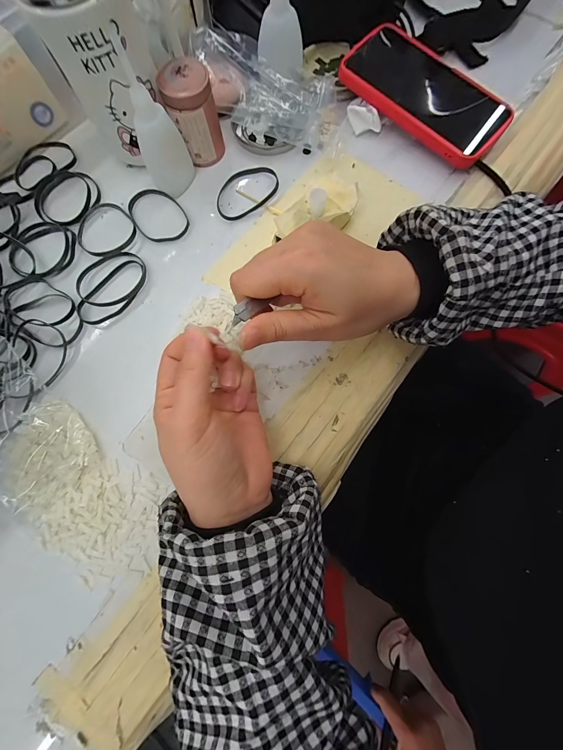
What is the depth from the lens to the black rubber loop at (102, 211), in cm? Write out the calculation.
Edges: (77, 230), (136, 230)
Real size across the view: about 5.8 cm
Size in pixels = 136 - 77 = 59 px
Focal length: about 290 px
Depth = focal length * real size / size in pixels = 290 * 5.8 / 59 = 28.5 cm
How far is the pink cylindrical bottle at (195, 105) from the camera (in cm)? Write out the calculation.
Edges: (177, 58), (203, 167)
Real size across the view: about 10.7 cm
Size in pixels = sqrt((203 - 177)^2 + (167 - 58)^2) = 112 px
Depth = focal length * real size / size in pixels = 290 * 10.7 / 112 = 27.7 cm
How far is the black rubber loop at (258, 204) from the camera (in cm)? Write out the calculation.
Edges: (217, 212), (276, 173)
Real size across the view: about 7.1 cm
Size in pixels = sqrt((276 - 217)^2 + (212 - 173)^2) = 71 px
Depth = focal length * real size / size in pixels = 290 * 7.1 / 71 = 29.0 cm
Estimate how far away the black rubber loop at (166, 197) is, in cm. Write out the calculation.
Edges: (137, 192), (178, 240)
Real size across the view: about 6.3 cm
Size in pixels = sqrt((178 - 137)^2 + (240 - 192)^2) = 63 px
Depth = focal length * real size / size in pixels = 290 * 6.3 / 63 = 29.0 cm
